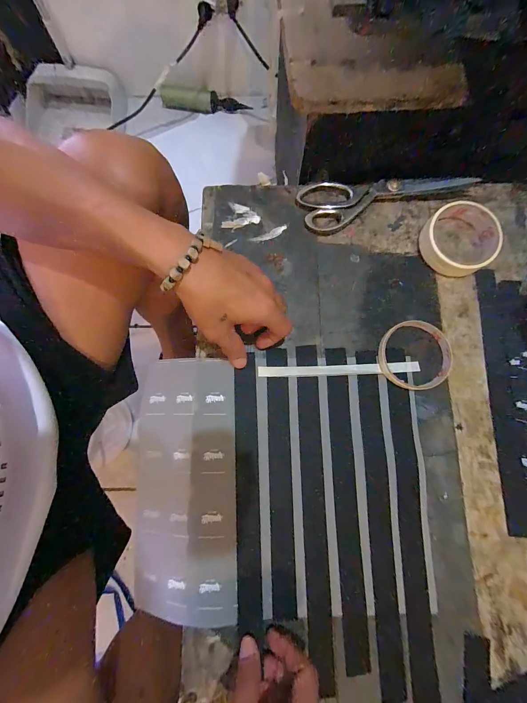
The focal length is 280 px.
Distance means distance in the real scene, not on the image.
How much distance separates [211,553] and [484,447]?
0.33m

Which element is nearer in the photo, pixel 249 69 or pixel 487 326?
pixel 487 326

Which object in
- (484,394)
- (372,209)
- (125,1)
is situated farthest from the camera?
(125,1)

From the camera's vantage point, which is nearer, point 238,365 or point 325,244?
point 238,365

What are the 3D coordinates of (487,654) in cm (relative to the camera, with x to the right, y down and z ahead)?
(22.7, 30.7, 28.2)

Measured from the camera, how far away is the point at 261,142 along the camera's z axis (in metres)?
0.88

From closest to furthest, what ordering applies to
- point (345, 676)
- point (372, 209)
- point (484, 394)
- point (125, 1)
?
point (345, 676), point (484, 394), point (372, 209), point (125, 1)

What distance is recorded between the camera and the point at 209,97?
862 mm

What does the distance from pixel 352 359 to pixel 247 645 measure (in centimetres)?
31.0

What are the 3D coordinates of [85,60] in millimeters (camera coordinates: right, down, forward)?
(-551, -904, 862)

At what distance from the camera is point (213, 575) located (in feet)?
0.92

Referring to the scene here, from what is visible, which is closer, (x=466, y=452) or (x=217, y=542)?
(x=217, y=542)

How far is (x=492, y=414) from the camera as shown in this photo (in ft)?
1.10

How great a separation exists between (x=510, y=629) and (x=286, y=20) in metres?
0.81

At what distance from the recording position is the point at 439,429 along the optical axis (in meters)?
0.33

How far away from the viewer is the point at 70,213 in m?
0.22

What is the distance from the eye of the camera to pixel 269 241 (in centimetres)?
36.4

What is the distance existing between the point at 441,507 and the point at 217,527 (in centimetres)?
25.0

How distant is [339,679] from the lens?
27.6cm

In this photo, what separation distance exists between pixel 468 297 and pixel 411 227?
0.384 feet

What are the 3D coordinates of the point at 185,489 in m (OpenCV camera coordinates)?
(-0.084, 0.149, 0.300)

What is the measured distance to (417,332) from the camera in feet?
1.12

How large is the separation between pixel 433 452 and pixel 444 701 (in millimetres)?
230
